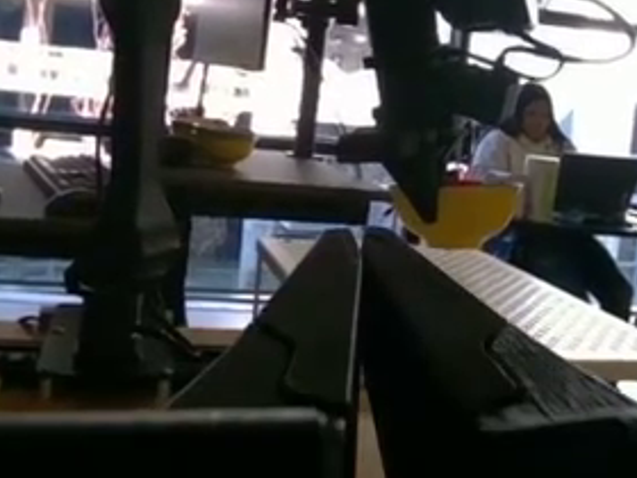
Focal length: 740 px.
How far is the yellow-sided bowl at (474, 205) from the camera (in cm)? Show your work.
True size: about 5.3 cm
Opposite edges: (453, 185), (453, 246)
Size in pixels = 246 - 185 = 61 px
Distance from the camera = focal length * true size / size in pixels = 740 * 5.3 / 61 = 64.3 cm
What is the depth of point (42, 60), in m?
3.298
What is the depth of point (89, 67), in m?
3.323
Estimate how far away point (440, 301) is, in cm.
8.0
